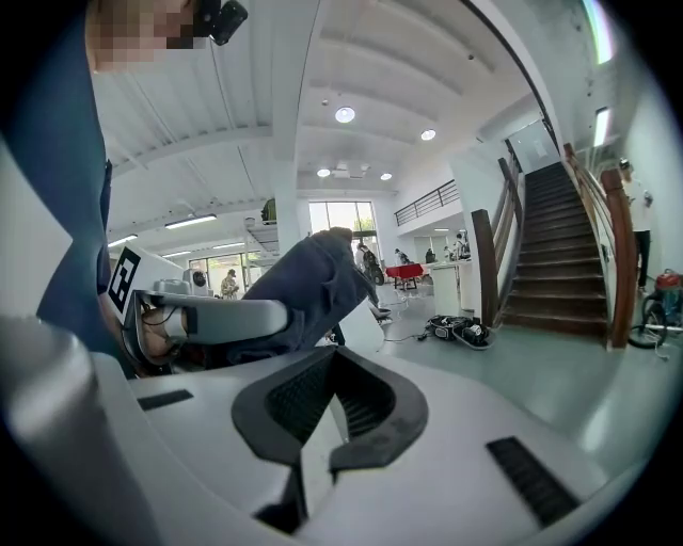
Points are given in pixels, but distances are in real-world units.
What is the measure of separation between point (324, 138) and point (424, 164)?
170.57 inches

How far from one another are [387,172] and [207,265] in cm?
904.6

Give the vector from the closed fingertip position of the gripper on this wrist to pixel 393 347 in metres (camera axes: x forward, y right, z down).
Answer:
(1.446, 0.560, 0.773)

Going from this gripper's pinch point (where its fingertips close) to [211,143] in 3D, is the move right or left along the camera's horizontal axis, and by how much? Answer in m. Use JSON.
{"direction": "left", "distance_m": 1.386}

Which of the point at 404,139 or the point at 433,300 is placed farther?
the point at 404,139

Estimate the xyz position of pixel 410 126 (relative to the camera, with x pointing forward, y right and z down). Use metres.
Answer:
(4.487, 2.541, -5.166)

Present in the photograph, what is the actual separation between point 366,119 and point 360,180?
9.269ft

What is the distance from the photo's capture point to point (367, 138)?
4.905 m

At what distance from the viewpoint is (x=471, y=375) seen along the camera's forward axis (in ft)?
2.767

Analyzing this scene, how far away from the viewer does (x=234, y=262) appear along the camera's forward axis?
6.214 m

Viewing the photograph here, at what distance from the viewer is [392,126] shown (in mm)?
4505

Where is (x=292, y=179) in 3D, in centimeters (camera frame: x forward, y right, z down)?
(184.4, -59.5, -111.3)

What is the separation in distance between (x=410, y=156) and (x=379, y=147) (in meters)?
1.664

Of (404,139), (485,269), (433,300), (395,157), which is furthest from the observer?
(395,157)

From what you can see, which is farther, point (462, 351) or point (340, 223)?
point (340, 223)

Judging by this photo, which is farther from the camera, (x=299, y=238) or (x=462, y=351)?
(x=299, y=238)

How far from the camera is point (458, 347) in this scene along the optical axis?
1239 millimetres

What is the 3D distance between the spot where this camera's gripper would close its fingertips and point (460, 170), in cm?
237.8

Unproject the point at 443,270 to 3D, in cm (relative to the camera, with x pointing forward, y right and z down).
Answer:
(178.0, 125.5, 2.5)

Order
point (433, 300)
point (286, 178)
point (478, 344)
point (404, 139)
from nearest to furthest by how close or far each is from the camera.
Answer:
point (478, 344)
point (286, 178)
point (433, 300)
point (404, 139)

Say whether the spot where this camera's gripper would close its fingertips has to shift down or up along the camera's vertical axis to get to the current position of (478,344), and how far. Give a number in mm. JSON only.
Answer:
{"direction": "down", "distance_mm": 650}

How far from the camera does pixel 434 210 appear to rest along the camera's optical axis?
19.312 feet

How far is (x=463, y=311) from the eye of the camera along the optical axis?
6.733 feet

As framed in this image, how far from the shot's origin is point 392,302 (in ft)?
10.971

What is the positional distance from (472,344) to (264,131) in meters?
3.001

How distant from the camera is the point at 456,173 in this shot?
1.528 metres

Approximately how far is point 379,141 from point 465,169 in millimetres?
5026
